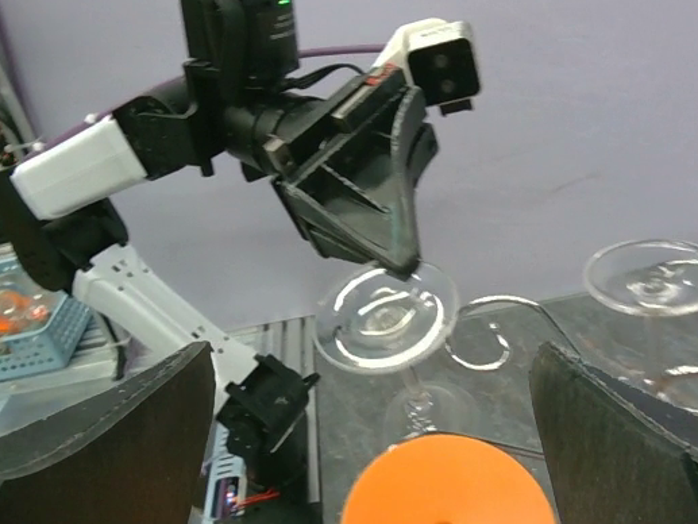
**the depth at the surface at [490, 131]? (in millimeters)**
813

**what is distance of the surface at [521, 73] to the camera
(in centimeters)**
77.8

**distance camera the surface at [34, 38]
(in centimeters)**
71.9

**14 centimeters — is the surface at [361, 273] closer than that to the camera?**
No

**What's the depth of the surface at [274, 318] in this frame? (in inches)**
37.0

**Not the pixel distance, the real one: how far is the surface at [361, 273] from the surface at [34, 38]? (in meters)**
0.632

